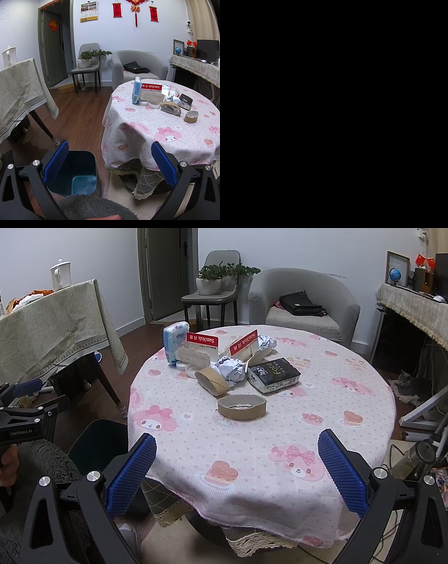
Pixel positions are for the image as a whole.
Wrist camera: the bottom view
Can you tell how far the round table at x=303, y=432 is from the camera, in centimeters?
~23.4cm.

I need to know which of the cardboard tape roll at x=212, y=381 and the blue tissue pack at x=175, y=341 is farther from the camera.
The blue tissue pack.

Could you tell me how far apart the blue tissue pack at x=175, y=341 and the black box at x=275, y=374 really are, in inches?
~7.4in.

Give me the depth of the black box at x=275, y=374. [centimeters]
~30.5cm.

